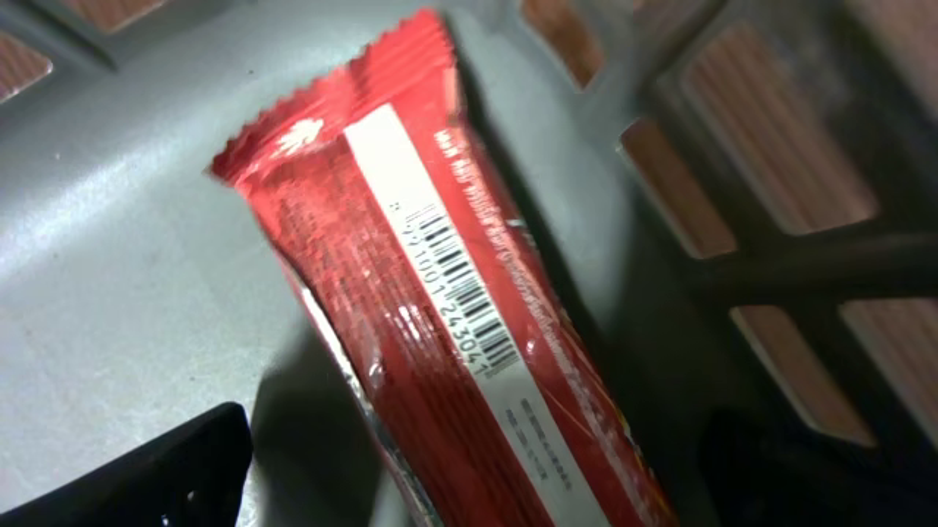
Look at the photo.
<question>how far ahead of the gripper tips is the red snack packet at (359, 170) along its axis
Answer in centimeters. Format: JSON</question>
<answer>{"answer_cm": 1.1}</answer>
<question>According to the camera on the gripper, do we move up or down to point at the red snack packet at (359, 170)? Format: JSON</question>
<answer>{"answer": "up"}</answer>
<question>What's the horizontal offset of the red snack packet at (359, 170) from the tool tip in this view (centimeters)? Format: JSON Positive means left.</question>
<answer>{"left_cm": 1.9}</answer>
